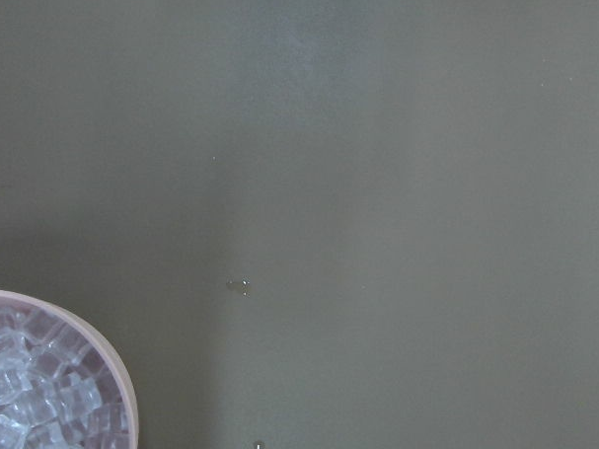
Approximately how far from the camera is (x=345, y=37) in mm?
428

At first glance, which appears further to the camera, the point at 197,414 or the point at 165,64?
the point at 165,64

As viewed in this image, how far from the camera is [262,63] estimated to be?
1.376 feet

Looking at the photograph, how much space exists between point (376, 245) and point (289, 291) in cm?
8.8

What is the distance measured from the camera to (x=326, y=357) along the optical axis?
0.396m

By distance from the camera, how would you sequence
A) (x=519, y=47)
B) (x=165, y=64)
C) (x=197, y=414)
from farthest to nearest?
(x=519, y=47)
(x=165, y=64)
(x=197, y=414)

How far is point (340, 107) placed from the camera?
42.1 centimetres

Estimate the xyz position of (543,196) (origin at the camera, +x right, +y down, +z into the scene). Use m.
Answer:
(0.229, -0.026, 0.426)

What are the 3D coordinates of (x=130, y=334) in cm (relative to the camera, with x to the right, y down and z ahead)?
(-14.2, 9.2, 38.6)

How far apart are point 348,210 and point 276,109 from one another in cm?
11.3

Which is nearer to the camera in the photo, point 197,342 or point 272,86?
point 197,342

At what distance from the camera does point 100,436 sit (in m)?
0.326

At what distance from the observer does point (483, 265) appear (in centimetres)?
41.5

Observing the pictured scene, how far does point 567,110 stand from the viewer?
437 millimetres

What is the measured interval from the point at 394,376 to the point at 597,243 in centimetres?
23.1

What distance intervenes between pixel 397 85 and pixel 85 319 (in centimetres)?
34.5

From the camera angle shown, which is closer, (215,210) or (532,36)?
(215,210)

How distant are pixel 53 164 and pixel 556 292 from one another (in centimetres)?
46.3

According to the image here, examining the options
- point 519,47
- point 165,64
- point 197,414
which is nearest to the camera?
point 197,414

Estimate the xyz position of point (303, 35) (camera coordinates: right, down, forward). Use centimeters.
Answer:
(0.4, -17.6, 42.5)

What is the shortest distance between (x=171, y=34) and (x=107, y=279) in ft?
0.742

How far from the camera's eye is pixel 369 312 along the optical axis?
403mm

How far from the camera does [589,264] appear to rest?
1.387 feet
